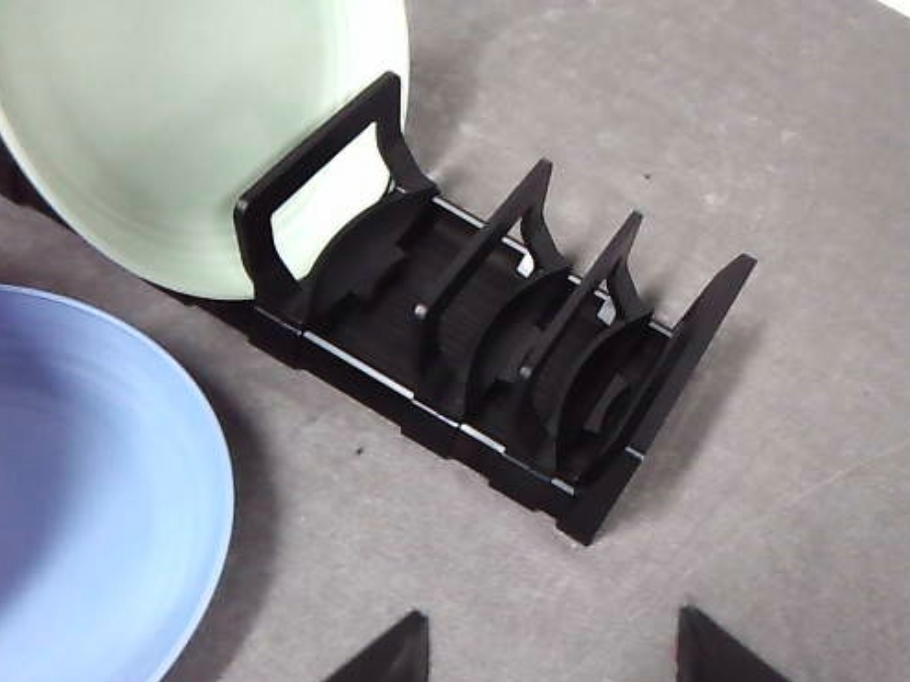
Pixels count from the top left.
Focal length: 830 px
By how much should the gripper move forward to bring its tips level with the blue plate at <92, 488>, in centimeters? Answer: 17.9 cm more.
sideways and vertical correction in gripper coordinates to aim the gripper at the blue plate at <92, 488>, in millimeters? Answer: Move 171 mm left and 57 mm down.
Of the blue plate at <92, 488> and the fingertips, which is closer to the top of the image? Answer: The blue plate at <92, 488> is nearer the top of the image than the fingertips.
